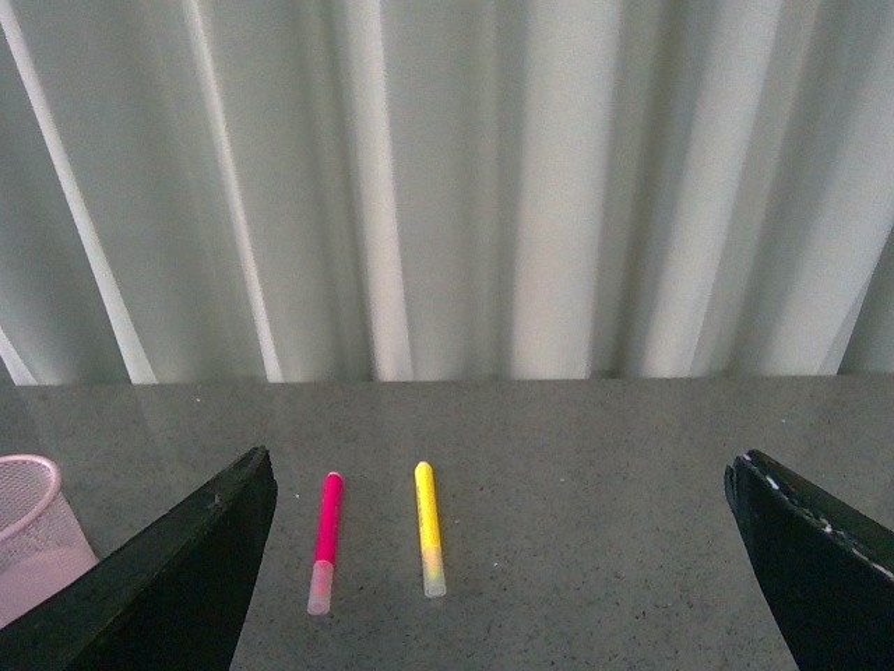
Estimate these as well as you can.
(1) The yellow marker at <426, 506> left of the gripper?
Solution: yes
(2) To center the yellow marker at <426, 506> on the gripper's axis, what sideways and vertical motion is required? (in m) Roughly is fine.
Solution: left: 0.03 / down: 0.28
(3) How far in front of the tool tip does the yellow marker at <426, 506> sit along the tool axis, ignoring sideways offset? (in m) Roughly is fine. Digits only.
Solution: 0.26
